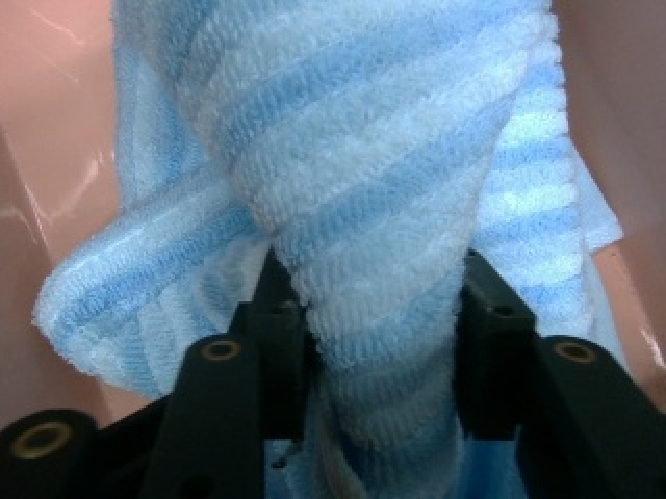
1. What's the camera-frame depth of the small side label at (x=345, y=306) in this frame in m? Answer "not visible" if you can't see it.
not visible
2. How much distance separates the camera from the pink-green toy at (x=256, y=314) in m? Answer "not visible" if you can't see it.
not visible
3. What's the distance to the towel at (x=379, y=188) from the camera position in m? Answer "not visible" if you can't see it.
0.078 meters
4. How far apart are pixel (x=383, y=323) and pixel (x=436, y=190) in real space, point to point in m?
0.026 meters
